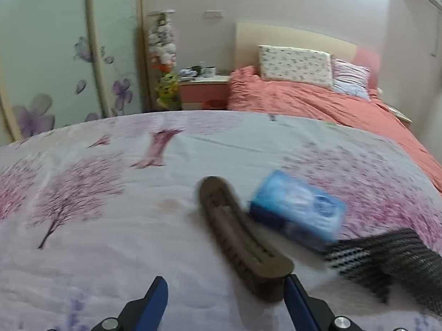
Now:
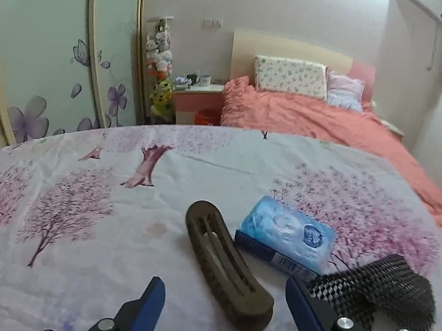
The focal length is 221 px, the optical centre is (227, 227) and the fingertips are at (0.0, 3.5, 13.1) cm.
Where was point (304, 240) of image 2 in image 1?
[316, 210]
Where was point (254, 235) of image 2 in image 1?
[267, 205]
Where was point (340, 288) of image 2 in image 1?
[354, 257]
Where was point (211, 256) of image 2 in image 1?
[224, 227]
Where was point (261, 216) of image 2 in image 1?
[272, 189]
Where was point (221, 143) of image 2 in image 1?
[229, 126]
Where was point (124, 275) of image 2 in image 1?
[135, 250]
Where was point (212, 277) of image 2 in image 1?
[229, 247]
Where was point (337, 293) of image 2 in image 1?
[352, 262]
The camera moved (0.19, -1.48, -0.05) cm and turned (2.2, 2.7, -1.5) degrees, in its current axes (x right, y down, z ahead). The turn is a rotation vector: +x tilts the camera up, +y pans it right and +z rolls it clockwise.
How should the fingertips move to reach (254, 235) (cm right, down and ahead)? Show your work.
Same point in image 1: (267, 205)
Lens distortion: small
With the camera's turn undone = (267, 205) rotated by (-2.2, -2.7, 1.5) degrees = (257, 215)
Shift in y = 215 - 235 = -20 px
Pixels from centre = 215 - 227 = -12 px
Depth = (focal length * move down - pixels from centre * move ahead) / shift = (221 * (-1.48) - (-12) * (-0.05)) / (-20) = (-327.08 - 0.6) / (-20) = -327.68 / (-20) = 16.4 cm
Right of the camera = (x - centre x) * depth / focal length = (254 - 227) * 16.4 / 221 = 2.0 cm
Down from the camera = (y - centre y) * depth / focal length = (235 - 227) * 16.4 / 221 = 0.6 cm
From the fingertips = (right, down, depth) - fingertips = (2.0, 0.6, 16.4) - (0.0, 3.5, 13.1) = (2.0, -2.9, 3.3) cm
Would closing now pinch that exact spot? no
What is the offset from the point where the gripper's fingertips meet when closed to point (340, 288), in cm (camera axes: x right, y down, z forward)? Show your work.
Same point in image 1: (354, 257)
Lens distortion: too large to triangulate
Depth: about 14.0 cm
Right of the camera: about 8.2 cm
Down from the camera: about 4.4 cm
From the fingertips = (right, down, depth) - fingertips = (8.2, 4.4, 14.0) - (0.0, 3.5, 13.1) = (8.2, 0.9, 0.9) cm
Would closing now pinch that exact spot? no
